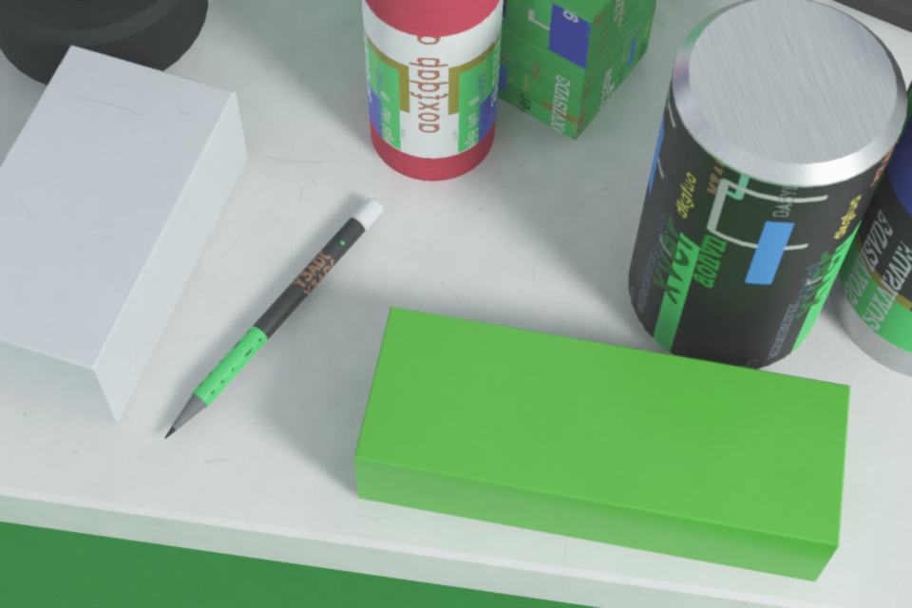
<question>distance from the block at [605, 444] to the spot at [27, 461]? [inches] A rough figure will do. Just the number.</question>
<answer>7</answer>
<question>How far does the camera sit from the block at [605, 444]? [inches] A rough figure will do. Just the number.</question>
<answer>19</answer>
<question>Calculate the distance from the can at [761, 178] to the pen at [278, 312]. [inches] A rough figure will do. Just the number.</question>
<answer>7</answer>
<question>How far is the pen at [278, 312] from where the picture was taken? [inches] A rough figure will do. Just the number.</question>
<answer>21</answer>
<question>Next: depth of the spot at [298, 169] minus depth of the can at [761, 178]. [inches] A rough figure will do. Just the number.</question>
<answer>6</answer>
